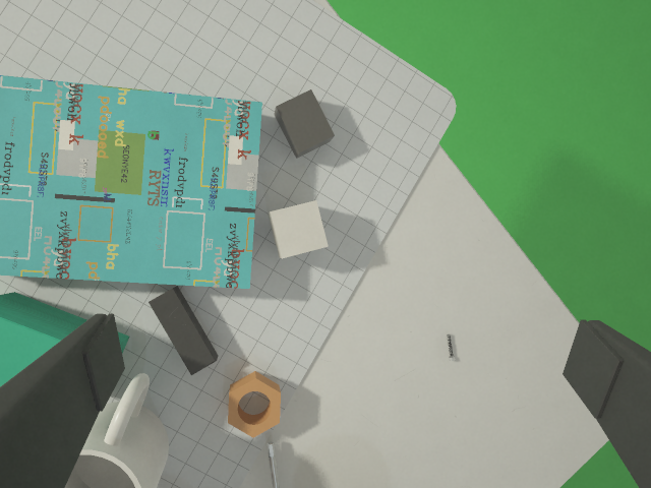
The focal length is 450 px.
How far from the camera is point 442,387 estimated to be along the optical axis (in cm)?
38.4

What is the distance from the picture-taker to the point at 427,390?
1.254 feet

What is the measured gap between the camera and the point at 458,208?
1.271ft

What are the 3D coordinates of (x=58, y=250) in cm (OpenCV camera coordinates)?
(-18.3, 0.5, 30.2)

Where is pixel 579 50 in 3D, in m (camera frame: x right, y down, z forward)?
(0.787, -0.603, 1.460)

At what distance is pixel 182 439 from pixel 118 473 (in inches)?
2.02

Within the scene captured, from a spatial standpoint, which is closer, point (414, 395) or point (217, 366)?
point (217, 366)

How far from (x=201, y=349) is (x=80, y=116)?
185 mm

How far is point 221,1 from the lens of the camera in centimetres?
35.2

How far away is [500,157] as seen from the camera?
55.67 inches

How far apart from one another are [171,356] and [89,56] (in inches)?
9.34

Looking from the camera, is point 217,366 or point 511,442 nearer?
point 217,366

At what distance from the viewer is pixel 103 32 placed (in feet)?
1.11

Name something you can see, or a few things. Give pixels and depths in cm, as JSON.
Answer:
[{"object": "box", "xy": [0, 341], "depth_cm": 26.6}, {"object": "mug", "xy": [125, 450], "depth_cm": 27.3}, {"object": "bolt", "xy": [450, 348], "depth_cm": 38.2}, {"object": "cube", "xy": [297, 229], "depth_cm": 32.7}, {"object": "block", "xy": [303, 123], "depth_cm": 34.1}, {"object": "nut", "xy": [257, 420], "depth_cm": 34.3}]

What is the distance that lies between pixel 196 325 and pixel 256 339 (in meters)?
0.05

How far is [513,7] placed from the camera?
4.668 ft

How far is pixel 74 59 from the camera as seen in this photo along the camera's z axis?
0.33m
